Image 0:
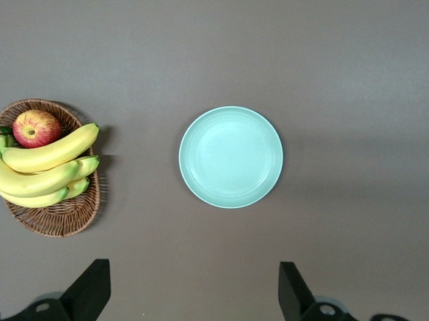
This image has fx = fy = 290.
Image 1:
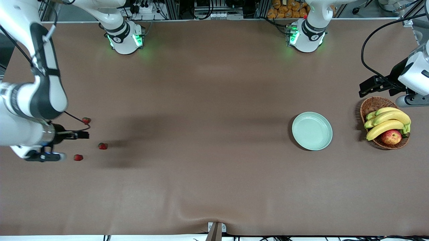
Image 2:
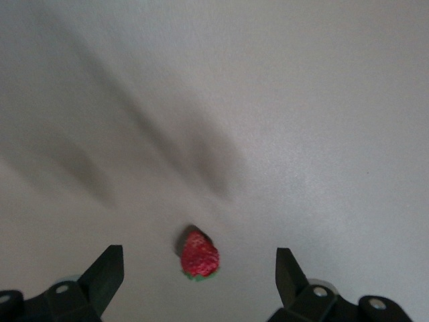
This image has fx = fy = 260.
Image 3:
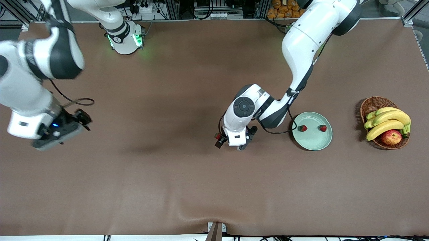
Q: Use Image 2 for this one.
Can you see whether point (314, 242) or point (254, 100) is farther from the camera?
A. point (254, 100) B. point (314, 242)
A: B.
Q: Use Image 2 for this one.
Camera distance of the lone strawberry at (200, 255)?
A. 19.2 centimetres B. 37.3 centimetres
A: A.
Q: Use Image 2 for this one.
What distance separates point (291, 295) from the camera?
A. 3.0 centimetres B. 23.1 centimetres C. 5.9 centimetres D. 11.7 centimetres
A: D.
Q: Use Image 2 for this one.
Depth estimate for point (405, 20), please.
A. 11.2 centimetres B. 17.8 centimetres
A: B.
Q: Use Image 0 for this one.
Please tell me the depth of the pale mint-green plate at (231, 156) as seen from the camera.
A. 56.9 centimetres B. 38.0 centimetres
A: A.
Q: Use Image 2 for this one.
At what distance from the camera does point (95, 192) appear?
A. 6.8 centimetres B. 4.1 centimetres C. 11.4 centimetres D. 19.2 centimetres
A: D.
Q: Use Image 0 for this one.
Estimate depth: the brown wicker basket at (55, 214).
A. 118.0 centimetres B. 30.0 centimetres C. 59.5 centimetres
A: C.
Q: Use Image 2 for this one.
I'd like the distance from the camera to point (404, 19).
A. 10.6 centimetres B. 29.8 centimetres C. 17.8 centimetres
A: C.
